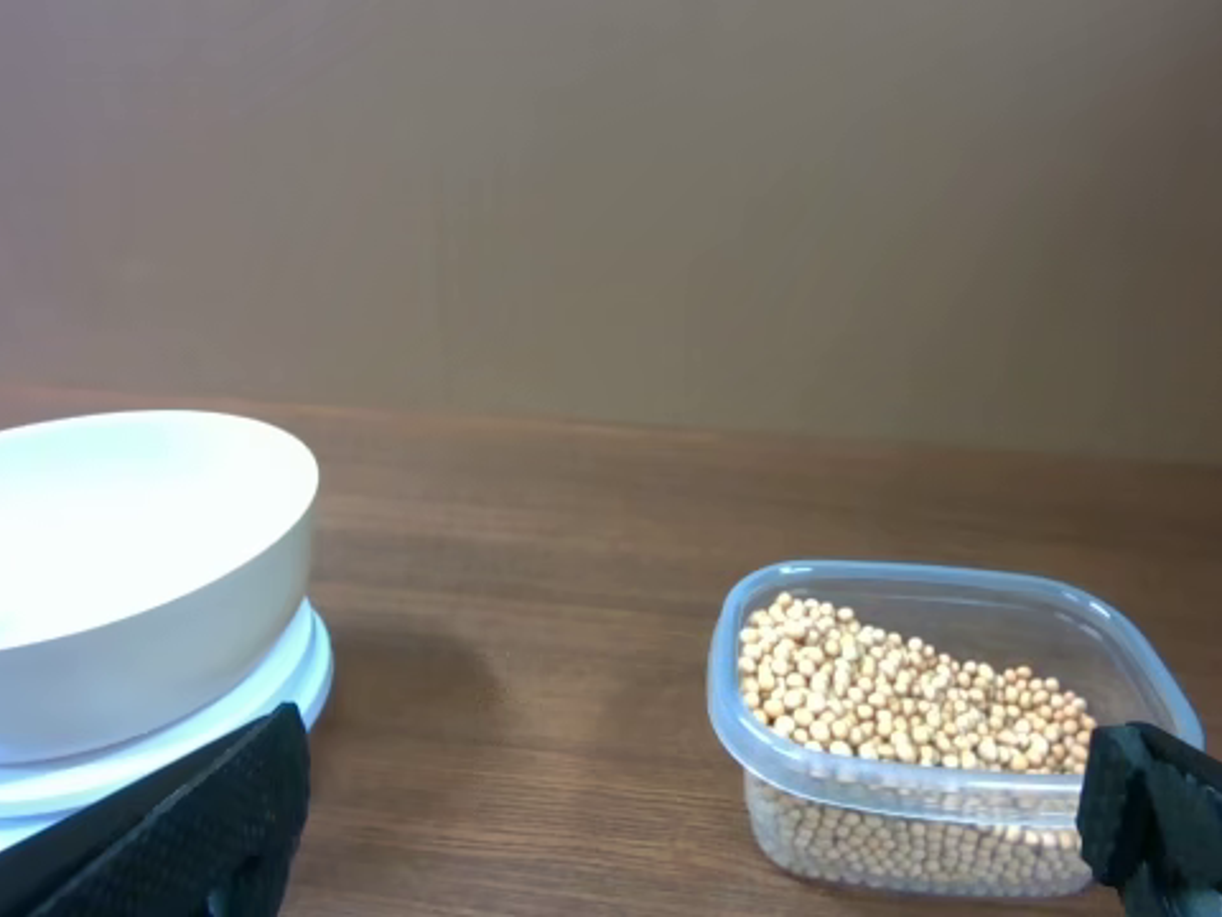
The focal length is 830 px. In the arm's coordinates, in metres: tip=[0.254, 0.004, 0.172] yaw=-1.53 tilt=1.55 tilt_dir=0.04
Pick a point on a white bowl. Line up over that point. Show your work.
White bowl: at (110, 526)
Spot straight below the gripper: below the image
Error right in the image ≈ -0.259 m
Error up in the image ≈ 0.241 m
Image right, in the arm's axes = (cos(yaw), sin(yaw)) = (cos(-1.53), sin(-1.53)) = (0.041, -0.999)
Image up, in the arm's axes = (-sin(yaw), cos(yaw)) = (0.999, 0.041)
Move = error right × image right + error up × image up = -0.259 × (0.041, -0.999) + 0.241 × (0.999, 0.041) = (0.230, 0.269) m
New position = tip + move = (0.254, 0.004) + (0.230, 0.269) = (0.484, 0.273) m
Distance to move = √(0.230² + 0.269²) = 0.354 m
Already lined up (within 0.02 m)? 0.354 ≥ 0.02, so no
